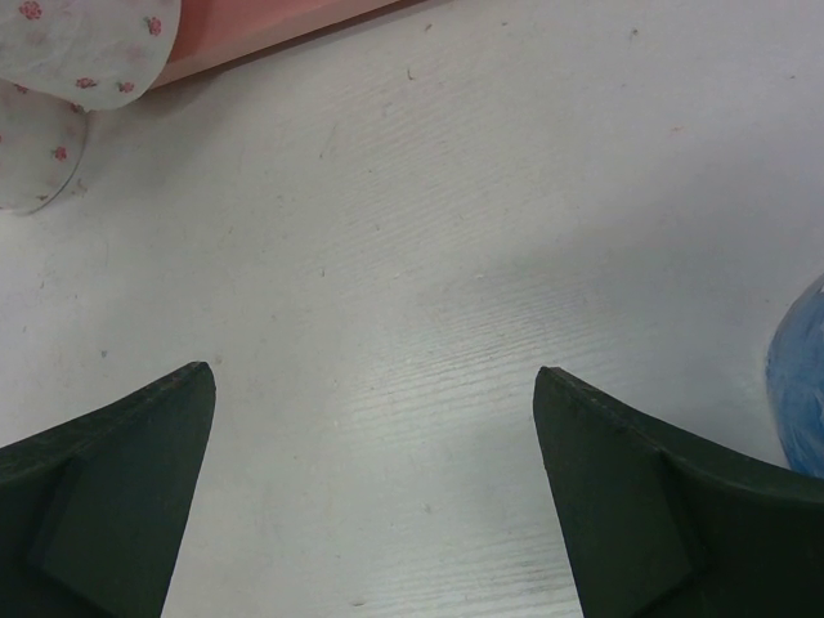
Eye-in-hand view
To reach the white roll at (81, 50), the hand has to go left.
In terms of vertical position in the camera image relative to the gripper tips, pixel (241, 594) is further down.
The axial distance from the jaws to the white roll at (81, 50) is 21.4 centimetres.
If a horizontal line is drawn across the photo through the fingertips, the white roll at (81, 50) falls above it.
